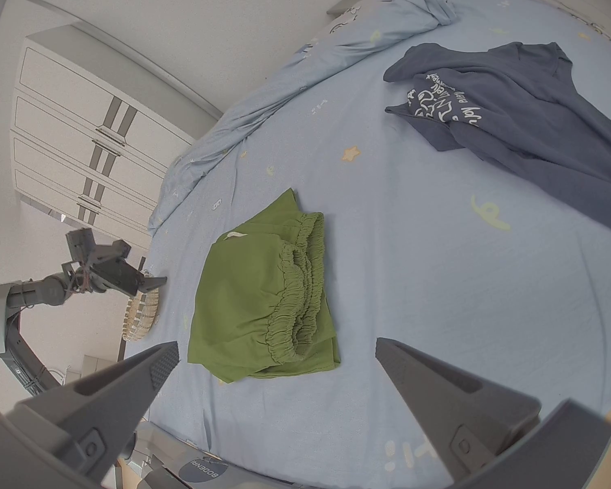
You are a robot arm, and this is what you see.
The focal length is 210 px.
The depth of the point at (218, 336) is 0.25 meters.
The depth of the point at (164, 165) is 1.27 meters.
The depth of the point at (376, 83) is 0.37 meters.
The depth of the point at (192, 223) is 0.70 meters.
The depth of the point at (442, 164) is 0.24 meters.
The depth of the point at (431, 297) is 0.19 meters.
